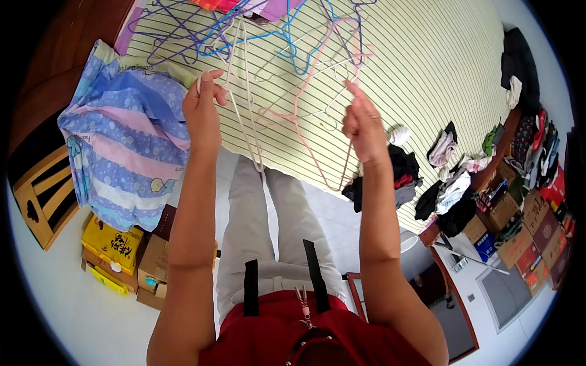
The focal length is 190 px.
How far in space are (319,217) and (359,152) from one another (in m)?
1.161

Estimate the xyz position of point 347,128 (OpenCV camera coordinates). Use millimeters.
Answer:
(98, -82, 328)

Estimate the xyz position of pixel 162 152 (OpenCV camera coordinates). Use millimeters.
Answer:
(-460, -71, 540)

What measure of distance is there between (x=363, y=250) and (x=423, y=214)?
3.210ft

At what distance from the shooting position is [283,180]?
789mm

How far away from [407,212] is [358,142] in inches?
38.36

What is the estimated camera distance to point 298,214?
0.629 metres

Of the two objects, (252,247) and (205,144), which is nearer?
(205,144)

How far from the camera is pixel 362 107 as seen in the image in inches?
11.36

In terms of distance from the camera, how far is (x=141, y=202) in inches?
19.93

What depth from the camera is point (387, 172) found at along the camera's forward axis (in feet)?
1.010

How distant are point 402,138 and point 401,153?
85mm

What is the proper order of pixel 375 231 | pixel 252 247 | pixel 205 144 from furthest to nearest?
pixel 252 247 → pixel 375 231 → pixel 205 144

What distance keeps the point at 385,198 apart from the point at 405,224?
1044mm

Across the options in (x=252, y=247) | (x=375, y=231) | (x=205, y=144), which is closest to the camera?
(x=205, y=144)

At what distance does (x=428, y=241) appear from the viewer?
1.109 metres

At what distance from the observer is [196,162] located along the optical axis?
0.825ft

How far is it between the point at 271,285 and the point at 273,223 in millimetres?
304

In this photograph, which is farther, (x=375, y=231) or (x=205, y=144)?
(x=375, y=231)

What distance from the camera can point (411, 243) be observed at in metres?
1.807

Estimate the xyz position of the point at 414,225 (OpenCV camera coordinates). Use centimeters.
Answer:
(86.8, 37.8, 111.0)

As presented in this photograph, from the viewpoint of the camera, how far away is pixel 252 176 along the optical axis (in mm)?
765
